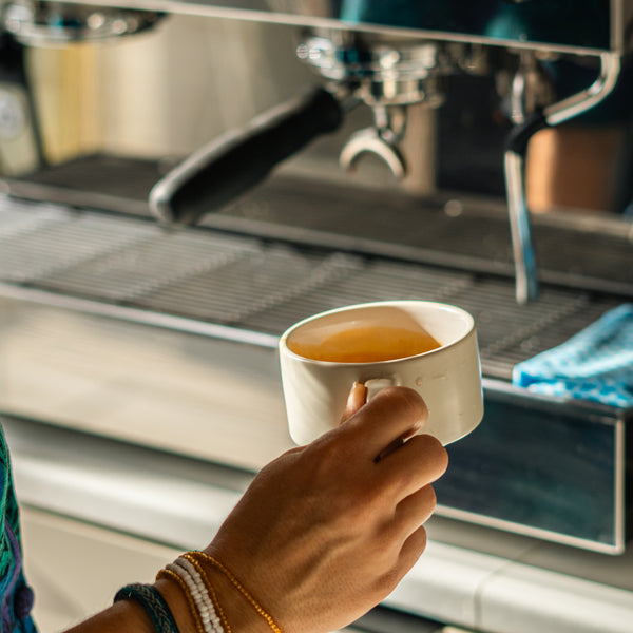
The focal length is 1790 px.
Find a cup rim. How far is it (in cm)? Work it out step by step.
Pixel: (371, 305)
Edge pixels: (279, 341), (473, 320)
Apparent span = sqrt((473 - 279)^2 + (341 - 320)^2) = 195 px
Actual span ≈ 9.1 cm
Distance from the camera = focal length * actual span / apparent span = 1790 * 9.1 / 195 = 83.5 cm
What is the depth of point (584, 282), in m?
1.18
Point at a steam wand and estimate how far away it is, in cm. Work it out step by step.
Pixel: (518, 171)
Edge pixels: (516, 298), (605, 53)
Apparent span = sqrt((605 - 516)^2 + (298 - 53)^2) = 261 px
Actual span ≈ 16.0 cm
Distance from the camera = focal length * actual span / apparent span = 1790 * 16.0 / 261 = 109.7 cm
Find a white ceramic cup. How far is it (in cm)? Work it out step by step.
Pixel: (415, 372)
Edge pixels: (282, 375), (478, 364)
Apparent span = sqrt((478 - 282)^2 + (375 - 364)^2) = 196 px
Actual span ≈ 9.0 cm
Distance from the camera = focal length * actual span / apparent span = 1790 * 9.0 / 196 = 82.2 cm
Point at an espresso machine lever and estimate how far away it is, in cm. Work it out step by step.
Pixel: (246, 155)
Edge pixels: (153, 214), (349, 94)
Apparent span = sqrt((349 - 153)^2 + (214 - 94)^2) = 230 px
Actual span ≈ 14.0 cm
Distance from the camera = focal length * actual span / apparent span = 1790 * 14.0 / 230 = 109.0 cm
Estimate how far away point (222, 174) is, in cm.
107.5
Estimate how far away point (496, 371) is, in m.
1.05
